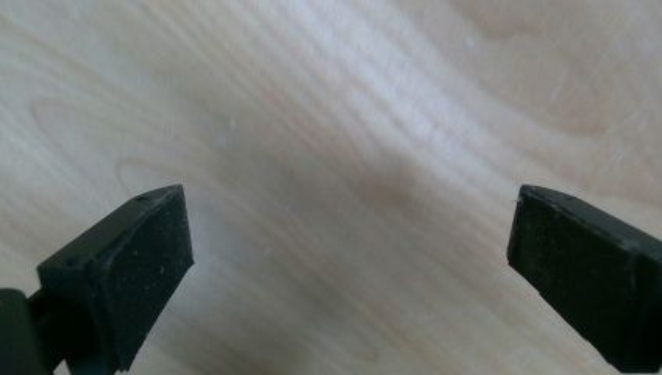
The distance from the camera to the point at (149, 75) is 107 millimetres.
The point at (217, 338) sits 129 millimetres from the camera.
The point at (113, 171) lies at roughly 112 millimetres from the camera.
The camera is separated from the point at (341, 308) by 132 millimetres.
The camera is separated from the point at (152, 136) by 111 millimetres.
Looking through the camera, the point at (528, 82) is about 120 millimetres away.
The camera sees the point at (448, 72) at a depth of 116 millimetres.
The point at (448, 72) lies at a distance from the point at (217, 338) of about 129 millimetres.
